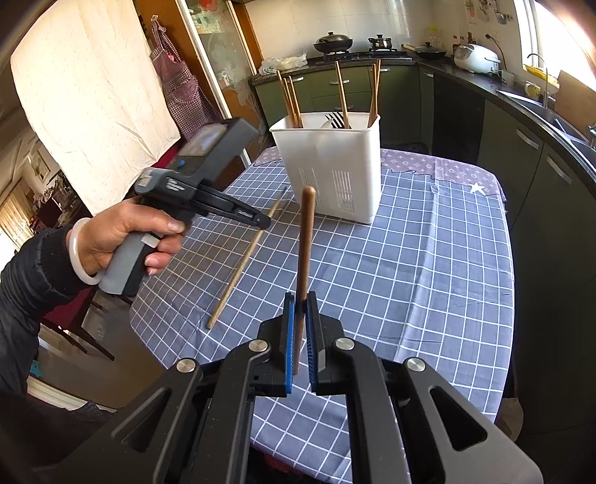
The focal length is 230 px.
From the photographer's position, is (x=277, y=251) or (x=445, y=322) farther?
(x=277, y=251)

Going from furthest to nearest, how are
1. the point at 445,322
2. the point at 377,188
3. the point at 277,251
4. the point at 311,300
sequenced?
1. the point at 277,251
2. the point at 377,188
3. the point at 445,322
4. the point at 311,300

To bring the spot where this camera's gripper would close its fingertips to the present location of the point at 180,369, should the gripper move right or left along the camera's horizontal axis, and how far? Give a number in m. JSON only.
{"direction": "left", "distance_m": 0.037}

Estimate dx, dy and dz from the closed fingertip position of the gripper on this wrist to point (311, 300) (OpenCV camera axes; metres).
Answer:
(0.006, -0.011, -0.022)

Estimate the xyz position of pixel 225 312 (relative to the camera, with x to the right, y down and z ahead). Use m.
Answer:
(-0.100, 0.094, 0.306)

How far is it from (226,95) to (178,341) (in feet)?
4.561

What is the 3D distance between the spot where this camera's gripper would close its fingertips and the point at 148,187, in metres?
0.164

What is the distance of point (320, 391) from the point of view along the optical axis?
6.6cm

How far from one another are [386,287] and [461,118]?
1203mm

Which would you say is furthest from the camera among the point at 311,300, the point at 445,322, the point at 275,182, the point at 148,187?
the point at 275,182

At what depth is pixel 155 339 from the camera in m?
0.300

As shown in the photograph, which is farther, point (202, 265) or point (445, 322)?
point (202, 265)

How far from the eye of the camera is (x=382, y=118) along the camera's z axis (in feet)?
5.093

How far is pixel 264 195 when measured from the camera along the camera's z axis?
1.522 feet

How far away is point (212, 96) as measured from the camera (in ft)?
3.397

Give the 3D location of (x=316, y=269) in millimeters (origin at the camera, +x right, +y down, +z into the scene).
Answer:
(28, 33, 316)

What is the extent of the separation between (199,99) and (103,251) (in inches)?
50.21

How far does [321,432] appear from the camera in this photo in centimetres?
17.9

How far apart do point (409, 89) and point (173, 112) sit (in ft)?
5.444

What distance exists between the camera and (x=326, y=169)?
0.969 feet

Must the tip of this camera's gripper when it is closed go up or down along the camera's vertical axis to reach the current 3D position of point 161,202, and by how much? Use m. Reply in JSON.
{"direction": "up", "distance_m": 0.076}

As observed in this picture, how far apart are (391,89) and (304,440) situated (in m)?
1.940

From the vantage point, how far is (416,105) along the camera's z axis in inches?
54.70

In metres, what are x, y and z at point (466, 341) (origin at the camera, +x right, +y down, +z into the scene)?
(0.197, 0.111, 0.193)

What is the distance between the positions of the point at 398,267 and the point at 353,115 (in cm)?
21.4

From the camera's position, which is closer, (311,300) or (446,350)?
(311,300)

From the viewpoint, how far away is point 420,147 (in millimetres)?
1613
